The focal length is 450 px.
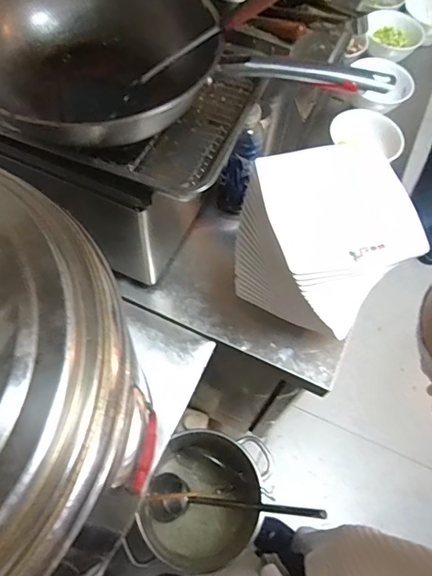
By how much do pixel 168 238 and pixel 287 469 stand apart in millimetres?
961

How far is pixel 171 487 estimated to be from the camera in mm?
1219

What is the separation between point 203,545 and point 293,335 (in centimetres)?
75.4

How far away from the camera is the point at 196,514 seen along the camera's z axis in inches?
47.24

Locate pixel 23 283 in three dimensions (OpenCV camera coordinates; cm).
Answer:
(-15.6, -0.4, 36.1)

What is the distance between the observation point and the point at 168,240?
0.790 meters

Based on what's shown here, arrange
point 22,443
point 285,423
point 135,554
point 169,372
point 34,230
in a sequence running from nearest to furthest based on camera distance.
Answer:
point 22,443, point 34,230, point 169,372, point 135,554, point 285,423

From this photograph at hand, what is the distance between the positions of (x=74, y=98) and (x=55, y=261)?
14.23 inches

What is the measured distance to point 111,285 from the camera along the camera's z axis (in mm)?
410

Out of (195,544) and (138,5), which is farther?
(195,544)

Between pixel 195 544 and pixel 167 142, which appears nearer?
pixel 167 142

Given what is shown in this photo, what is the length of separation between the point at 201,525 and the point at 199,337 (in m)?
0.717

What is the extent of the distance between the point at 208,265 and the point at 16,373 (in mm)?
562

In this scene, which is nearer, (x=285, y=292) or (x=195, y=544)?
(x=285, y=292)

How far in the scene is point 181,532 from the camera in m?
1.201

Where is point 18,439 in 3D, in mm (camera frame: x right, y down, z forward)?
(-137, 106, 310)

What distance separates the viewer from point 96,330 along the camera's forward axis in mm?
363

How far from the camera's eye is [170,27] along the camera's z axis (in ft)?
2.081

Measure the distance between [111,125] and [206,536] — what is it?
107.0 cm

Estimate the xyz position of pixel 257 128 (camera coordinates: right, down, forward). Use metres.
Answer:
(0.067, -0.257, 0.720)

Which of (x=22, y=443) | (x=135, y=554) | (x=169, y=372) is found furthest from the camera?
(x=135, y=554)

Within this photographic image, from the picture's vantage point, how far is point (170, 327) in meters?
0.749

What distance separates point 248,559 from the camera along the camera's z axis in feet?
3.764
